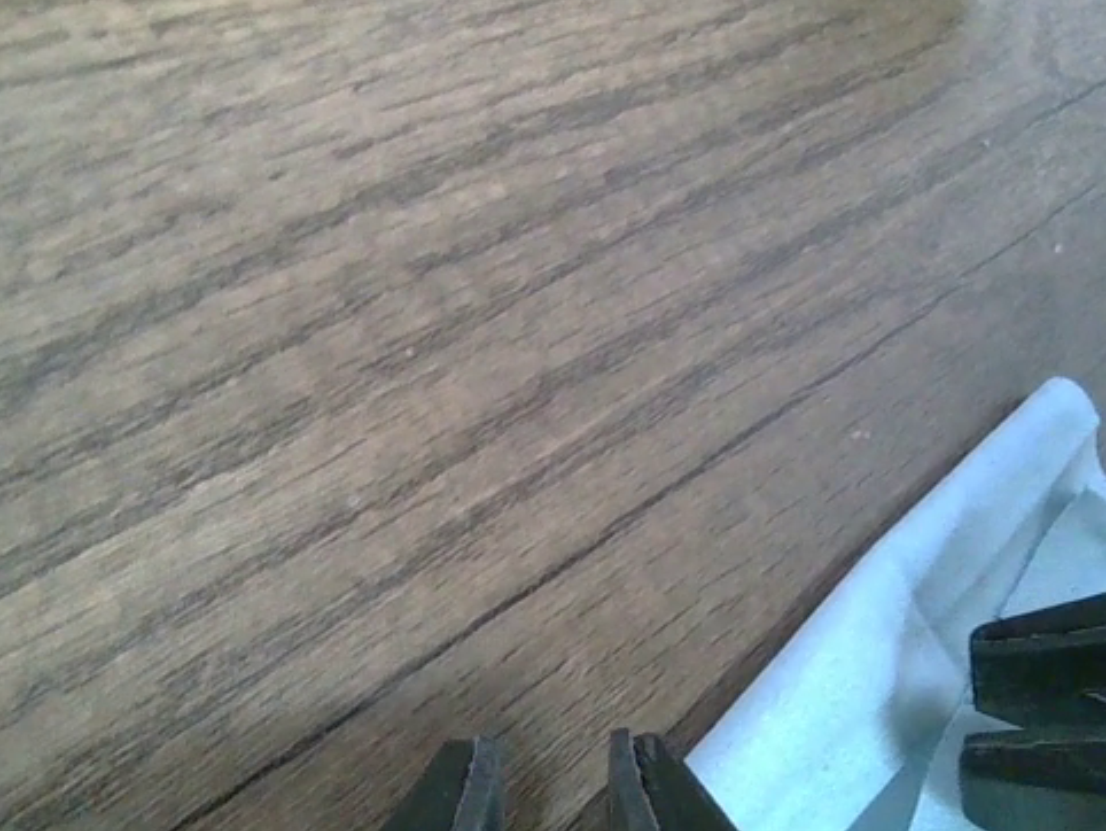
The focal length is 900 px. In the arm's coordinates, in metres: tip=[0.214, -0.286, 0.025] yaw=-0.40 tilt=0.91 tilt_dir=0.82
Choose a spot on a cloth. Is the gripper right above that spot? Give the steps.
Cloth: at (829, 763)
Spot straight below the gripper: (505, 797)
Gap right in the image ≈ 0.046 m
Gap up in the image ≈ 0.005 m
Image right, in the arm's axes = (cos(yaw), sin(yaw)) = (cos(-0.40), sin(-0.40)) = (0.921, -0.389)
Image up, in the arm's axes = (-sin(yaw), cos(yaw)) = (0.389, 0.921)
Move = gap right · image right + gap up · image up = 0.046 · (0.921, -0.389) + 0.005 · (0.389, 0.921) = (0.044, -0.013) m
Goal = tip + move = (0.214, -0.286) + (0.044, -0.013) = (0.258, -0.299) m
Length of the move = √(0.044² + (-0.013)²) = 0.046 m
Lined up (within 0.02 m)? 0.046 ≥ 0.02, so no
